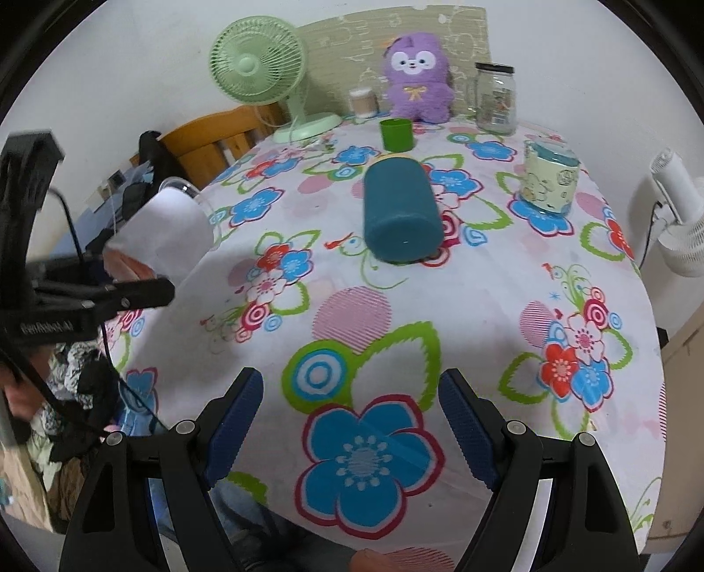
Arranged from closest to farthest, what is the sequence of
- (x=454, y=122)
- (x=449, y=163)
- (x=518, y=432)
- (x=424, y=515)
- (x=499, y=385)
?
(x=518, y=432), (x=424, y=515), (x=499, y=385), (x=449, y=163), (x=454, y=122)

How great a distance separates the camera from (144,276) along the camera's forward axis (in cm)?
13.8

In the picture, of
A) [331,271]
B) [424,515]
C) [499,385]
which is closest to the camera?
[424,515]

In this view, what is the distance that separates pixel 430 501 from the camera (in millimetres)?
114

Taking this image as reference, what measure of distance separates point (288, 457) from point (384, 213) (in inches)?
7.16

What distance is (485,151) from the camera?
33.6 centimetres

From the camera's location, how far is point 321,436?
0.15 metres

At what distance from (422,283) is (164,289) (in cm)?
18.7

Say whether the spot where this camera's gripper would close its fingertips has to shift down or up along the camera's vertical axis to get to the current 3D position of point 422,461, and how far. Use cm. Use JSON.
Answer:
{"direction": "down", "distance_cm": 5.5}

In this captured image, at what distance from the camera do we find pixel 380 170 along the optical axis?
0.23 metres

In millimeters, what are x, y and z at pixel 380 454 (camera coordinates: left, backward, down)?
(-17, -138, 89)

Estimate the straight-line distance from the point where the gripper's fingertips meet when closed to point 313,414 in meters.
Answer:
0.05

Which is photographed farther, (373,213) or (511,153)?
(511,153)

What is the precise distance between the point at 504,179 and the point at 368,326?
0.866 ft

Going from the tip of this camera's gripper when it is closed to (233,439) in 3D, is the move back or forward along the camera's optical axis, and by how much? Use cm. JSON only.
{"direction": "back", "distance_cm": 4.9}

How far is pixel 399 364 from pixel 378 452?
0.190 ft

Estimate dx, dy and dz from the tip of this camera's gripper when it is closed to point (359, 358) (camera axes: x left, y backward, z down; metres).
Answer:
(-0.005, -0.051, 0.002)

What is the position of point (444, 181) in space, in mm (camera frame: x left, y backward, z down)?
(-114, -291, -143)

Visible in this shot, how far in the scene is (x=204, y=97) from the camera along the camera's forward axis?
616mm

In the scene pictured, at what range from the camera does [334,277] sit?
23.1 cm

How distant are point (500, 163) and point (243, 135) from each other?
742 mm

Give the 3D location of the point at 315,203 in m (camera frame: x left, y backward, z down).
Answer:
(0.043, -0.316, -0.118)

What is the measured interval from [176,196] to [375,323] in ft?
0.57

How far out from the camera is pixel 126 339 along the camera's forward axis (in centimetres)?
24.7

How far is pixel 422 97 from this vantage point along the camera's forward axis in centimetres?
40.5

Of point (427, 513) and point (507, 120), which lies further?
point (507, 120)

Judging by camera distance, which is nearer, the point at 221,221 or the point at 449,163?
the point at 449,163
